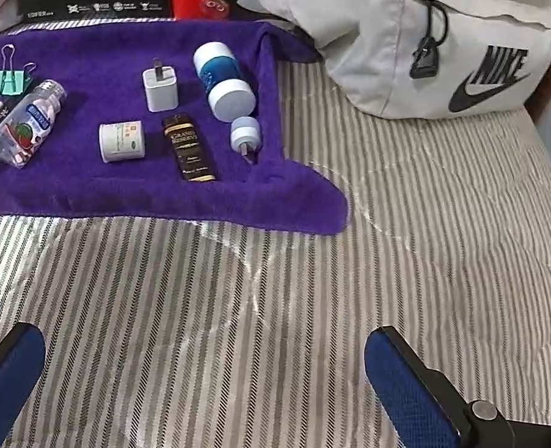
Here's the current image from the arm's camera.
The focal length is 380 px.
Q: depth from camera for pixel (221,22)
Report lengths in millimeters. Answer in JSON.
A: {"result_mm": 335}
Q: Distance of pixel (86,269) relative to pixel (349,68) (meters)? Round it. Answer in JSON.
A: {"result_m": 0.27}
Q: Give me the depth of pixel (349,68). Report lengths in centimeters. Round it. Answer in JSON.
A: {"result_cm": 32}
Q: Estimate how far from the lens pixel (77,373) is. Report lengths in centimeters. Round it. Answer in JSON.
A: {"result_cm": 19}
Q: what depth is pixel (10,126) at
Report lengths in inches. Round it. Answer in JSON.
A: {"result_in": 9}
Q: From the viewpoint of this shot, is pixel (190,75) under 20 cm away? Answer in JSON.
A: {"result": false}
